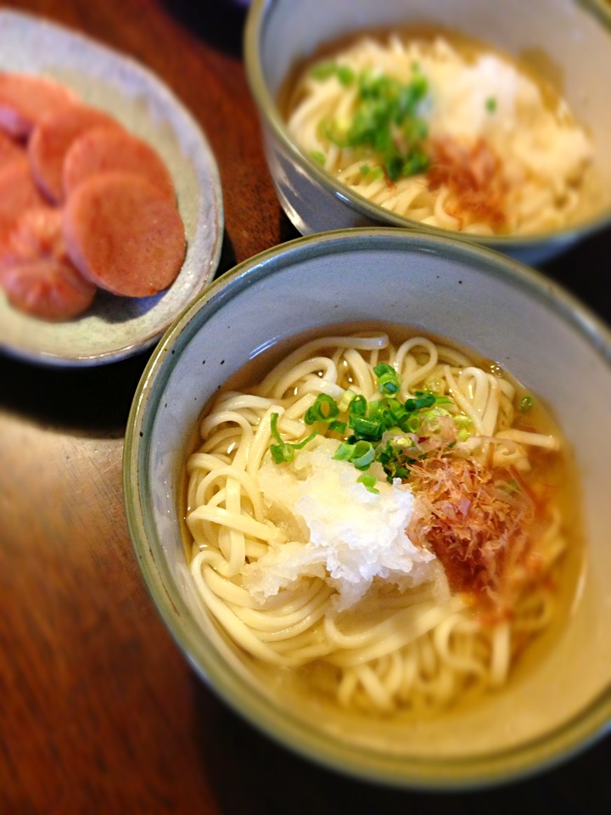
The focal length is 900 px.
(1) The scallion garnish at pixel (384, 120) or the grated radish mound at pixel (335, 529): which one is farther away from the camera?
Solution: The scallion garnish
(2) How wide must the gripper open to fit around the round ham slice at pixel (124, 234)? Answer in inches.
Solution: About 2 in
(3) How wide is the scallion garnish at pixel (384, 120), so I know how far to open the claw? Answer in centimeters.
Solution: About 4 cm
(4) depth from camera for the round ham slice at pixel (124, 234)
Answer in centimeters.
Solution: About 33 cm
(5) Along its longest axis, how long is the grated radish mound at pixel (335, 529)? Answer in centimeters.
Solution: About 6 cm
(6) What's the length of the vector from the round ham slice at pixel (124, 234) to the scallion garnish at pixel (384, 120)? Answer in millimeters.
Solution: About 115 mm
